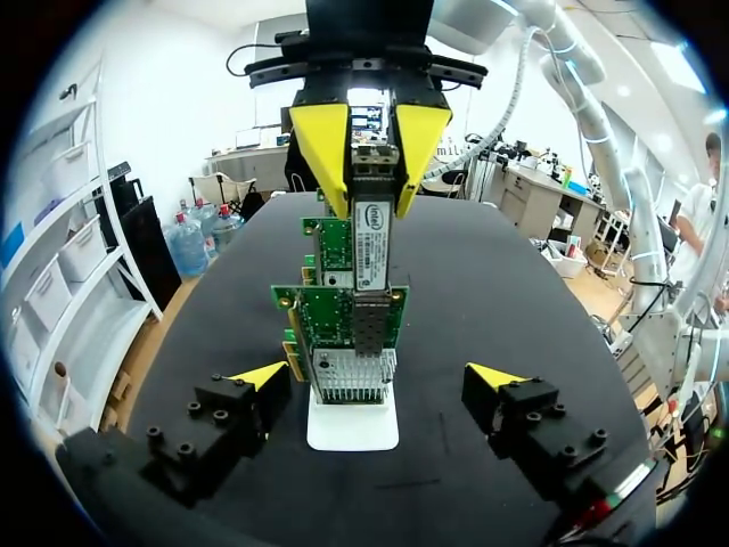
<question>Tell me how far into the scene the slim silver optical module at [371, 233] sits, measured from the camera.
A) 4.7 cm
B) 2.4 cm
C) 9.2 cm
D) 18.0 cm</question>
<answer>C) 9.2 cm</answer>
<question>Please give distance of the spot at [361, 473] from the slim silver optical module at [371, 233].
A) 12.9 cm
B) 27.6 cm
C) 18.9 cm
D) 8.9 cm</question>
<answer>C) 18.9 cm</answer>
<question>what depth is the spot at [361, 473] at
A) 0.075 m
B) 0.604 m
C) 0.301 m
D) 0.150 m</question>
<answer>D) 0.150 m</answer>
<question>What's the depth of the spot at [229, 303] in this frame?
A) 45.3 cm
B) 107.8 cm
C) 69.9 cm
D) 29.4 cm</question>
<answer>D) 29.4 cm</answer>
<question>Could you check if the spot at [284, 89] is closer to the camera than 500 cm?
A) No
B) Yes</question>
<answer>B) Yes</answer>
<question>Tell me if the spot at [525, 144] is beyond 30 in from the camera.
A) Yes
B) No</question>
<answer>A) Yes</answer>
